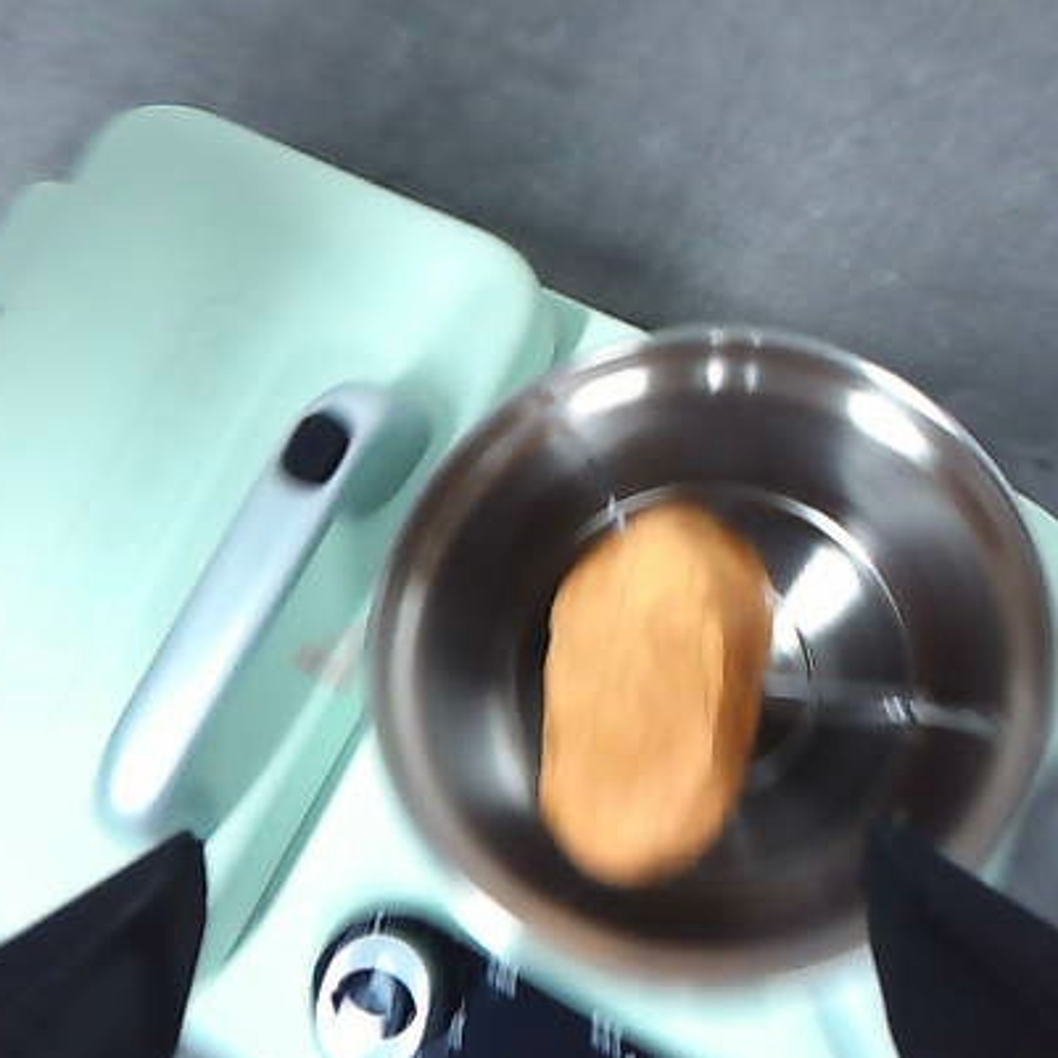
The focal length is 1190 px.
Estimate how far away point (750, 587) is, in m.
0.278
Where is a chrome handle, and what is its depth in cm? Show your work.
Location: (357, 441)
Edge pixels: (135, 829), (380, 389)
Apparent span = sqrt((380 - 135)^2 + (829 - 389)^2) = 504 px
Physical span: about 13.1 cm
Depth = focal length * physical span / apparent span = 1190 * 13.1 / 504 = 30.9 cm
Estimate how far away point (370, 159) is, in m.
0.468
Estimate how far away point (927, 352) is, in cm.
41.5
